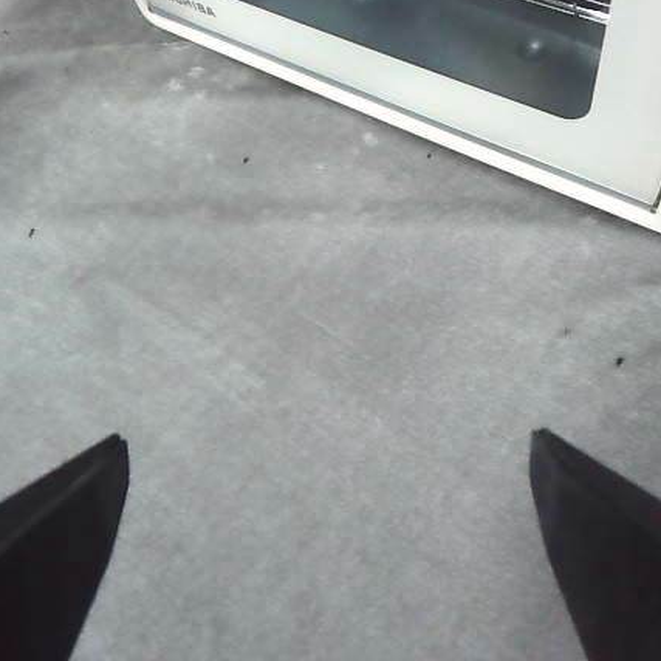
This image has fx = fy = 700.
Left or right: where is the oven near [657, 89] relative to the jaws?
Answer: right
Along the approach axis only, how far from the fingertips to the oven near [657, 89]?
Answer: 0.134 m
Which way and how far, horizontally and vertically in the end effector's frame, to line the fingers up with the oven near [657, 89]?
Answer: right 0.107 m, then up 0.050 m
